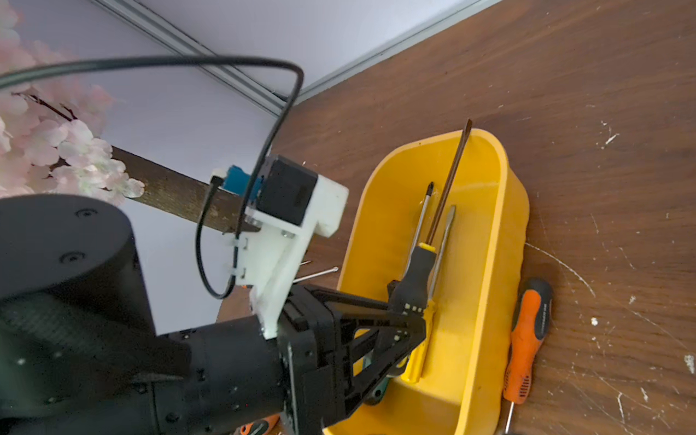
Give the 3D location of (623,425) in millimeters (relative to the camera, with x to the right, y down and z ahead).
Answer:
(169, 120, 189)

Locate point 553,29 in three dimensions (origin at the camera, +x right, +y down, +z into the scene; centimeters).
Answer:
(20.8, -17.9, 35.1)

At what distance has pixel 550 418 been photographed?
0.223m

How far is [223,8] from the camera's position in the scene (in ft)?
2.205

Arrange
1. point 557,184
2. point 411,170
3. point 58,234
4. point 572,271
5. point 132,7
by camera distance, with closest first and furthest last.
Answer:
point 58,234 < point 572,271 < point 557,184 < point 411,170 < point 132,7

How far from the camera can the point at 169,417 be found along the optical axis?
196 millimetres

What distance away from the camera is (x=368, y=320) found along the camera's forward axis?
235mm

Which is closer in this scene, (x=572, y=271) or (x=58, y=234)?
(x=58, y=234)

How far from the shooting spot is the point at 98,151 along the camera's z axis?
17.88 inches

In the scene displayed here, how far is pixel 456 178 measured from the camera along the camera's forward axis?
1.155 feet

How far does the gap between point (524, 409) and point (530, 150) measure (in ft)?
0.685

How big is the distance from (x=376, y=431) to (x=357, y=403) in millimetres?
100

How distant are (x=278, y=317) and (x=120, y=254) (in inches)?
3.31

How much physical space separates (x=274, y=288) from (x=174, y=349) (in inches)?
2.04

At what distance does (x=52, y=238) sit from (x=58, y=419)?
80 millimetres

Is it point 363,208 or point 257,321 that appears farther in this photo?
point 363,208

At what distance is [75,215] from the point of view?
16.5cm

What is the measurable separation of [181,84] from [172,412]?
701 mm

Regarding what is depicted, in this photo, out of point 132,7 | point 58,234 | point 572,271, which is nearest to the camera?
point 58,234

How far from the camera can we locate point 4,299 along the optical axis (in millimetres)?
139

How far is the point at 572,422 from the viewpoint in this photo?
212 mm

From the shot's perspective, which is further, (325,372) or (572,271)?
(572,271)

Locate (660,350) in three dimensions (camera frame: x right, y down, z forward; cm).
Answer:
(19.2, 7.6, 18.7)
